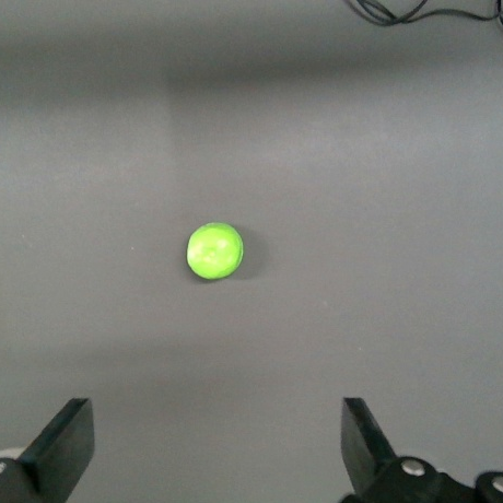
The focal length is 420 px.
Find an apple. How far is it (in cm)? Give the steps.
Pixel: (214, 249)
Opposite edges: (186, 251), (243, 251)
Size in the image = 243 - 186 = 57 px
Physical size ≈ 7.6 cm
Depth = focal length · physical size / size in the image = 420 · 7.6 / 57 = 56.0 cm
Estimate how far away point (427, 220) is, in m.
0.60
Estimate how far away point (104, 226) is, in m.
0.62
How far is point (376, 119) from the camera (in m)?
0.58
